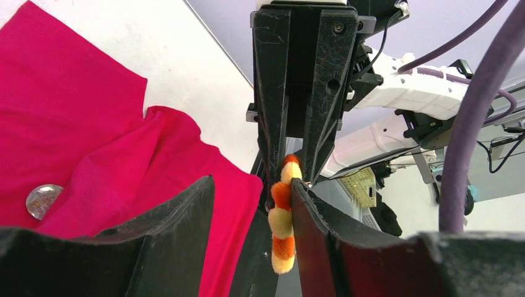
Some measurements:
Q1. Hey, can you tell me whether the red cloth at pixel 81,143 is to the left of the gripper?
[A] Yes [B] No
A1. A

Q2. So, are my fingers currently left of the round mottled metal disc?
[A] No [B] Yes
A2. A

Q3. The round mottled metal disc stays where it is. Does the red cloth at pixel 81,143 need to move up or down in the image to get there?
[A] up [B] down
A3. B

